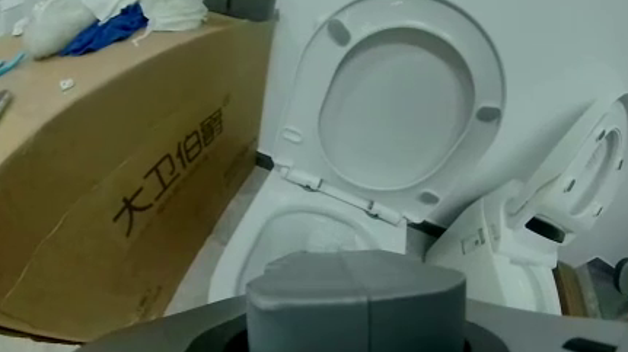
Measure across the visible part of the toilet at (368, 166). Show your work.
Real size ≈ 34.6 cm
Edge pixels: (280, 131), (444, 197)
Apparent size = √((444 - 280)² + (197 - 131)²) = 177 px
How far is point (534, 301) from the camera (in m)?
0.613
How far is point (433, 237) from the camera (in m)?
1.050
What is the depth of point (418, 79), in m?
0.321
